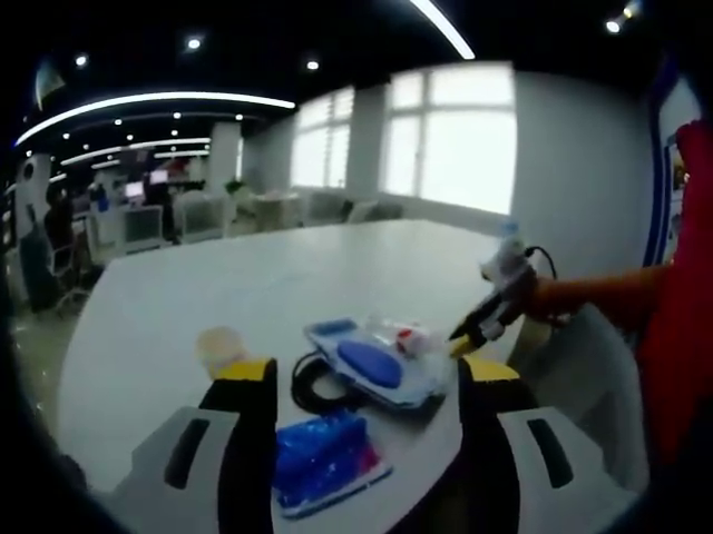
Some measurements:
range the blue packet at (323, 461) to the surface at (468, 150) ... 106.8in
range the surface at (407, 88) to the surface at (320, 120) ... 71.6in
range the surface at (289, 355) to the surface at (502, 298) ... 13.7in
range the surface at (175, 352) to the surface at (329, 251) ... 27.5in
the blue packet at (323, 461)-the surface at (329, 251) closer to camera ... the blue packet at (323, 461)
farther target (the surface at (289, 355), the surface at (502, 298)) ... the surface at (289, 355)
nearer of the surface at (175, 352) and the surface at (468, 150) ... the surface at (175, 352)
range to the surface at (320, 120) ... 143.9in
